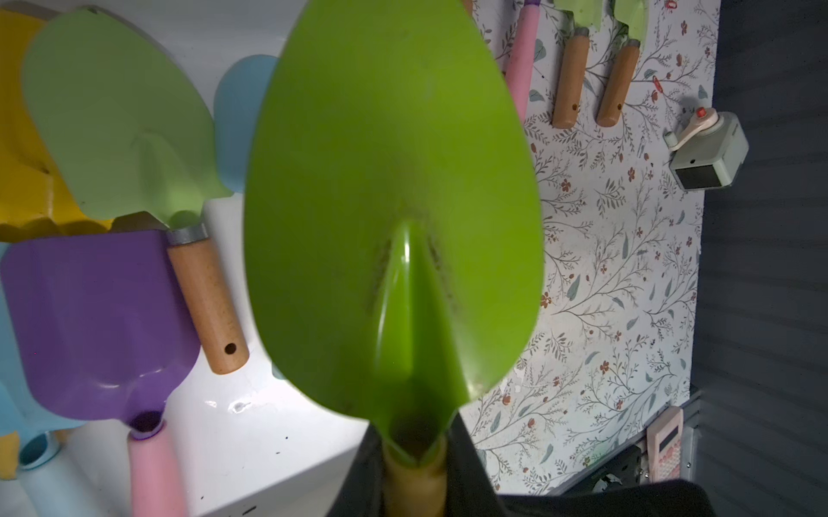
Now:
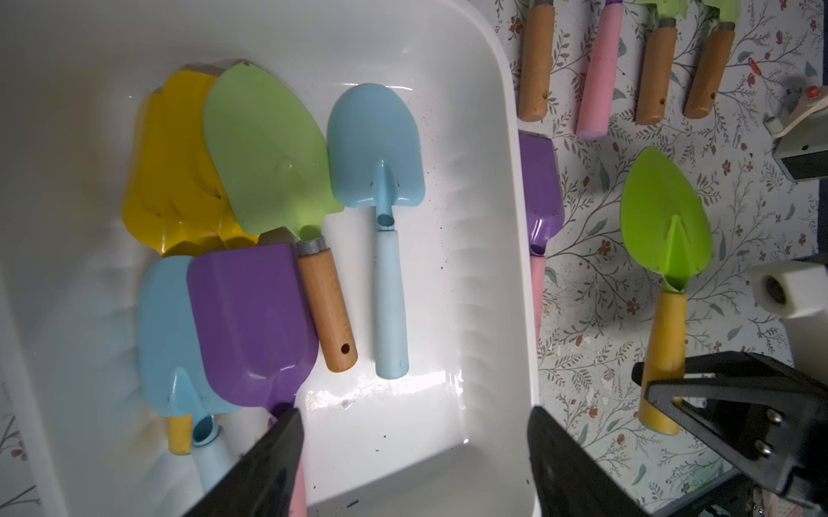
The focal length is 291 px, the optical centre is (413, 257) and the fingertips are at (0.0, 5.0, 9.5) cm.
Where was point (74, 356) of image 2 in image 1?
out of view
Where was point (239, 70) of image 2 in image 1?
[81, 16]
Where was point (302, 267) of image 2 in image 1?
[172, 258]
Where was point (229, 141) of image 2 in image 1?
[60, 104]
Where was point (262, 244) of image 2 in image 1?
[118, 231]
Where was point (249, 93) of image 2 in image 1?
[96, 47]
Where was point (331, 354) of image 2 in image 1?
[212, 355]
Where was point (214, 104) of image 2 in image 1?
[40, 55]
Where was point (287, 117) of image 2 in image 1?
[155, 83]
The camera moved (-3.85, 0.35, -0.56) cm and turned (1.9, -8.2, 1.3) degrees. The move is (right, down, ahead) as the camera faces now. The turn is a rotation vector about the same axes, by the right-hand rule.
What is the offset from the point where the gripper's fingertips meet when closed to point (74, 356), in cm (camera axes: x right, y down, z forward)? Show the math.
Same point in image 1: out of view, so can't triangulate
Depth ≈ 13.5 cm
Right of the camera ≈ -15.8 cm
Down from the camera ≈ 4.3 cm
Offset = (right, down, depth) - fingertips = (-15.8, 4.3, 13.5) - (0.0, 5.0, 9.5) = (-15.8, -0.7, 4.0) cm
If I closed now, would that point be between the fingertips? no
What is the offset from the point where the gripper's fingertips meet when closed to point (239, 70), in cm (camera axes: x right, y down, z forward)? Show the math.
Same point in image 1: (81, 16)
Lens distortion: small
Without the rotation = (81, 16) rotated by (-1.9, 8.2, -1.3) degrees = (166, 68)
Parallax in x = 166 - 239 = -73 px
Pixels from centre = 166 - 413 = -247 px
Depth = (focal length × move right - pixels from centre × move ahead) / parallax = (291 × (-3.85) - (-247) × (-0.56)) / (-73) = (-1120.35 - 138.32) / (-73) = -1258.67 / (-73) = 17.2 cm
Right of the camera ≈ -10.3 cm
Down from the camera ≈ -10.4 cm
Offset = (right, down, depth) - fingertips = (-10.3, -10.4, 17.2) - (0.0, 5.0, 9.5) = (-10.3, -15.4, 7.7) cm
If I closed now, would that point be between the fingertips? no
